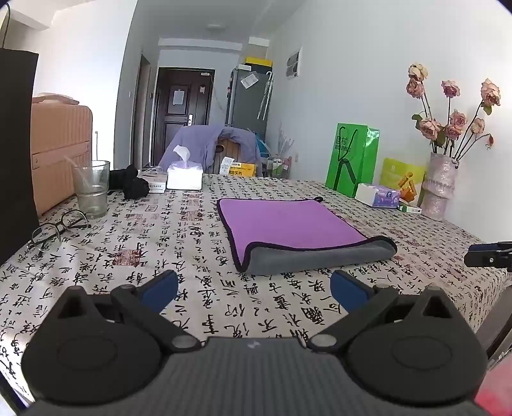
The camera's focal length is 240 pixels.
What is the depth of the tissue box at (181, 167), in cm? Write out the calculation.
Real size ≈ 9.6 cm
Endpoints: (168, 167), (202, 168)
Apparent size = √((202 - 168)² + (168 - 167)²) = 34 px
Distance from the camera = focal length · real size / apparent size = 240 · 9.6 / 34 = 67.8 cm
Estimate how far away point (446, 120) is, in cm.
67.2
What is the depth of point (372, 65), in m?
1.11
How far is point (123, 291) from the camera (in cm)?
8.2
